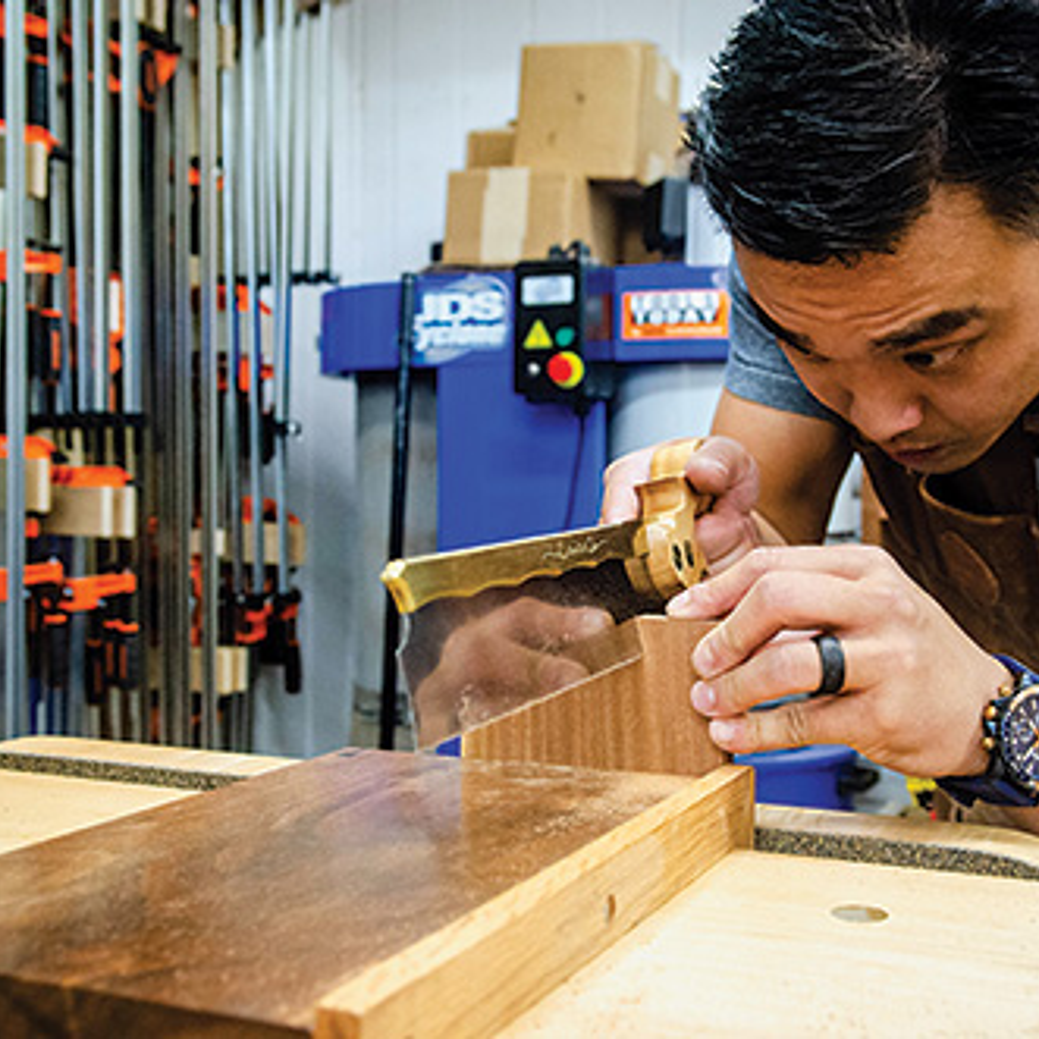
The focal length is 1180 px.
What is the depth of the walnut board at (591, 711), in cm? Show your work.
Edge pixels: (461, 743), (731, 760)
True size ≈ 22.6 cm
Apparent size = √((731 - 461)² + (760 - 743)²) = 271 px
Distance from the camera = focal length · true size / apparent size = 1180 · 22.6 / 271 = 98.4 cm
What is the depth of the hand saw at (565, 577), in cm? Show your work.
Edge pixels: (400, 640), (709, 506)
True size ≈ 28.1 cm
Apparent size = √((709 - 400)² + (640 - 506)²) = 337 px
Distance from the camera = focal length · true size / apparent size = 1180 · 28.1 / 337 = 98.4 cm
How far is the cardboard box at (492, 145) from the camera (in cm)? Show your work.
Edge pixels: (465, 147), (514, 147)
True size ≈ 14.7 cm
Apparent size = 514 - 465 = 49 px
Distance from the camera = focal length · true size / apparent size = 1180 · 14.7 / 49 = 354.0 cm
